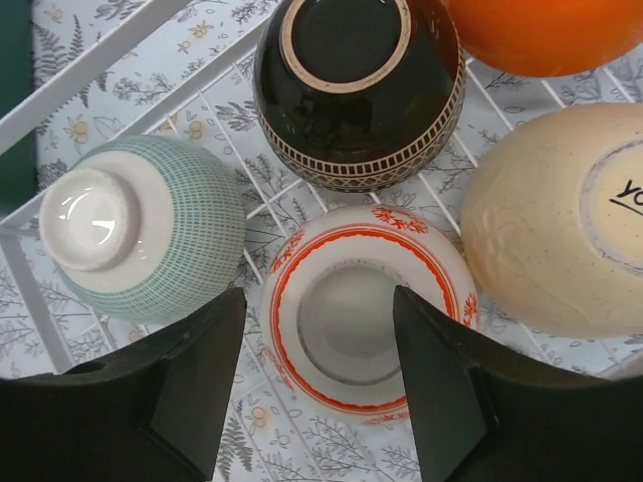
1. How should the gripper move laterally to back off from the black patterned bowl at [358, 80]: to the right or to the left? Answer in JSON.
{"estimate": "left"}
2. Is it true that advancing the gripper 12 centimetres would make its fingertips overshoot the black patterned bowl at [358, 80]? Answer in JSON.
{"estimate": true}
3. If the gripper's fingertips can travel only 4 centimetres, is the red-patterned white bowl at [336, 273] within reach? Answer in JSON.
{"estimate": true}
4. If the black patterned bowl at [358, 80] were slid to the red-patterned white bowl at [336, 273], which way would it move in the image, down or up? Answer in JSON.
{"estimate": "down"}
